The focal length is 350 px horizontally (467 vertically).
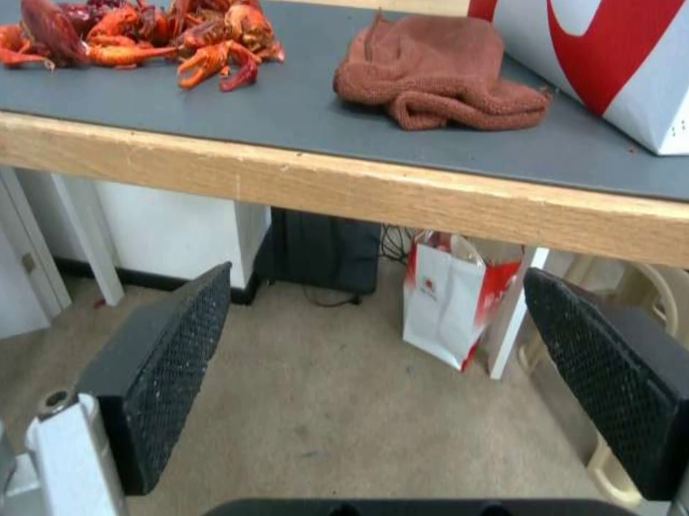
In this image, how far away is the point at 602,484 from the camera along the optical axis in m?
0.831

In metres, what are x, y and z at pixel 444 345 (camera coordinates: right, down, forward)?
(0.296, 0.195, 1.043)

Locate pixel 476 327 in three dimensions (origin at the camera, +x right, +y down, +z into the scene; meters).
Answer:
(0.368, 0.145, 0.977)

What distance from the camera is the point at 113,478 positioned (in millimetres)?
66

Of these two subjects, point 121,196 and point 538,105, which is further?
point 121,196

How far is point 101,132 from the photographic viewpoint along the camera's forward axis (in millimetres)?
214

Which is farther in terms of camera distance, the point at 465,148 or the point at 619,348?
the point at 465,148

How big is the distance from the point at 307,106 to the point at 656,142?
223 mm

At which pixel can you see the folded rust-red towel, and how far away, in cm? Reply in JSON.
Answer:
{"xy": [432, 76], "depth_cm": 22.3}

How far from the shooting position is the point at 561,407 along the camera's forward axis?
96.7 cm

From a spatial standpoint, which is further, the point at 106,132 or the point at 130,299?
the point at 130,299

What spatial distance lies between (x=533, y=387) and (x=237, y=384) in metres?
0.851

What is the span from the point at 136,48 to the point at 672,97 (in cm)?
37.4

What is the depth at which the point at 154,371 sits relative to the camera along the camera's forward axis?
3.02 inches

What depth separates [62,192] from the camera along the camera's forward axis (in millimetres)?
1012

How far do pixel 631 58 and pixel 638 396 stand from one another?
226 millimetres

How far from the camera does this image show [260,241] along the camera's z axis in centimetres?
123.6

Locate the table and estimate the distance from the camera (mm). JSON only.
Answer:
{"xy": [360, 186], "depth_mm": 200}

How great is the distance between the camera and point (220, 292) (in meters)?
0.114
